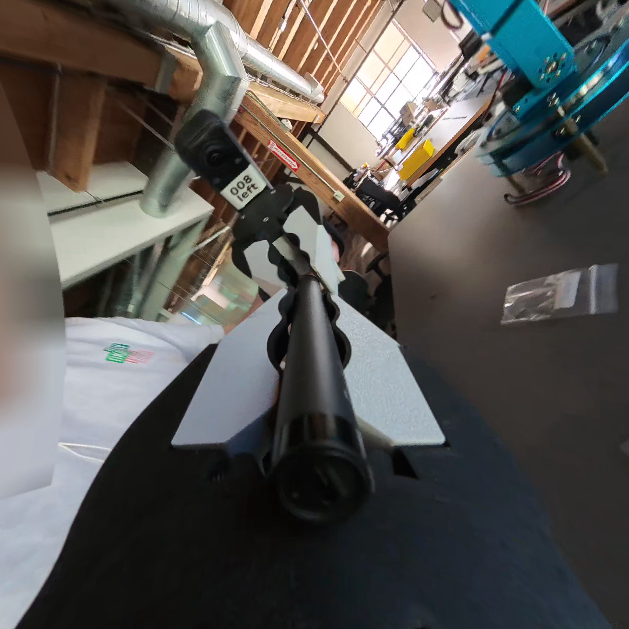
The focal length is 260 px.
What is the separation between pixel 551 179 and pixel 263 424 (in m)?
0.361

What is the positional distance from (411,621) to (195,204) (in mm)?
4439

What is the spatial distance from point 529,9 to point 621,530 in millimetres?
320

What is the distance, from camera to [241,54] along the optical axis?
110.45 inches

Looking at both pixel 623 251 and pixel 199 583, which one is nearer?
pixel 199 583

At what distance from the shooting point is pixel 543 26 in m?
0.194

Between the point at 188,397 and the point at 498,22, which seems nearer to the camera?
the point at 188,397

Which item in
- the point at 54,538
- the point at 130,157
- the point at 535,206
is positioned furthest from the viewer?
the point at 130,157

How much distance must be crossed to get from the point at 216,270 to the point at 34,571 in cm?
364.5

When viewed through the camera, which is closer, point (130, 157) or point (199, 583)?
point (199, 583)

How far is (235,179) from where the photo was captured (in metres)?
0.243

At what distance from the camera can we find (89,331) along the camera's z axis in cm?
33.0

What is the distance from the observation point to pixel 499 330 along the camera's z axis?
0.677 feet

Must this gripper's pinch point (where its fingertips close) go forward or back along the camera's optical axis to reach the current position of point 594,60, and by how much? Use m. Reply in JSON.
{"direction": "forward", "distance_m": 0.042}

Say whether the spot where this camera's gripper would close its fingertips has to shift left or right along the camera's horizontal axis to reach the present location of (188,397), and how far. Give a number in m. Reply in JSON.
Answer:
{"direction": "left", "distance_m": 0.034}

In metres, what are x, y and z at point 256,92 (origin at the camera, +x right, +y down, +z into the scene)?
(-0.797, -3.055, 3.638)

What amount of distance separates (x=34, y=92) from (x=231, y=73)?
5.001 feet

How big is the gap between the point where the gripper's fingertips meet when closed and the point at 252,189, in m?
0.166

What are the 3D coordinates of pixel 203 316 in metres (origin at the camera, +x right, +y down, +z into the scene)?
(-1.190, 0.019, 2.823)

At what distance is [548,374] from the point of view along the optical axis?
0.519 ft

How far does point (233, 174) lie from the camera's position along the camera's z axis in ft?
0.784

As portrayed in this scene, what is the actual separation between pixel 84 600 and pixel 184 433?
3.0cm

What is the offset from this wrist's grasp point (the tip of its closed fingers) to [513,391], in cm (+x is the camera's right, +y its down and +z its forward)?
(12.9, 6.2, 1.5)

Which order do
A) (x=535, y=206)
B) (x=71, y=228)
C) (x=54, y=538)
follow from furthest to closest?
(x=71, y=228) → (x=535, y=206) → (x=54, y=538)

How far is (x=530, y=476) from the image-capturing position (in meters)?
0.135

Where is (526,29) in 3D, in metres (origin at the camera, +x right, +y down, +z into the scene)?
(0.158, -0.213, 0.197)

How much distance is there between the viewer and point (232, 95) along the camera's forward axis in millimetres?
2411
